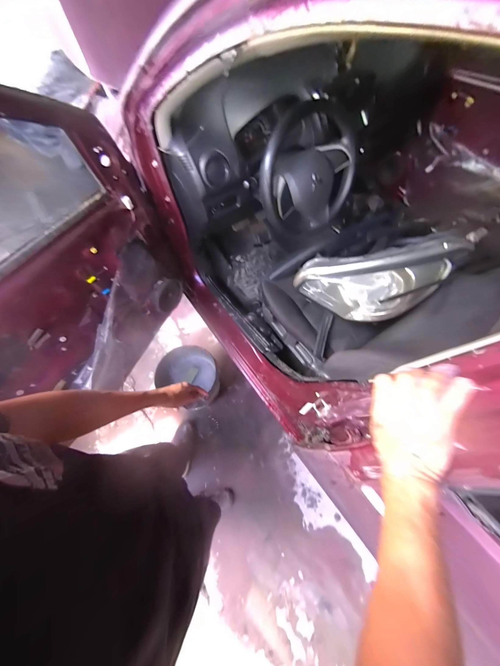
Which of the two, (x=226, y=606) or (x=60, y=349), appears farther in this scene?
(x=226, y=606)

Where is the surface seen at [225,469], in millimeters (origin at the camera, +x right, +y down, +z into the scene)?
(-123, 692, 1236)

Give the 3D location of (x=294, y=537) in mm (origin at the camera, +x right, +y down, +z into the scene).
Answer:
(203, 938, 1116)

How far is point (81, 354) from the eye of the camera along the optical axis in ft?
2.756

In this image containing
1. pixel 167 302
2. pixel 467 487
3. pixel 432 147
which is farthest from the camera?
pixel 432 147

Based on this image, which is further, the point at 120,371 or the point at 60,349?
the point at 120,371

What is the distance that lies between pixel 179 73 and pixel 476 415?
30.46 inches

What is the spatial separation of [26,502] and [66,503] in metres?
0.038

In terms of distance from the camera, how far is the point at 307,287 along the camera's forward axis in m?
0.945

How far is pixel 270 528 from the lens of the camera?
1139 mm

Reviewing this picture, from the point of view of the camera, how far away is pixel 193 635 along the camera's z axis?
3.335ft

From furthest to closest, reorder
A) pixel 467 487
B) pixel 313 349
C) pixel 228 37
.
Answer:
pixel 313 349, pixel 228 37, pixel 467 487

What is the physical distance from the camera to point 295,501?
117.6 centimetres

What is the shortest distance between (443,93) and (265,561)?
223.9 centimetres

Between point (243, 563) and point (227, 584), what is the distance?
0.317ft

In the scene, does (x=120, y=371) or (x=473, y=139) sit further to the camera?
(x=473, y=139)

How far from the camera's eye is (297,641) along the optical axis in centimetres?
97.9

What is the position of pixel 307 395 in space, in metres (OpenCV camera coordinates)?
(0.192, 0.209, 0.816)

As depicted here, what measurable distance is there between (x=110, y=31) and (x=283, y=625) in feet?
8.068

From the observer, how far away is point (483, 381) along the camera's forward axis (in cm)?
27.2

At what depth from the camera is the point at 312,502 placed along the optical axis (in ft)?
3.854

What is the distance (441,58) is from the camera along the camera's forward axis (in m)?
1.002

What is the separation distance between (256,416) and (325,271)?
3.023ft
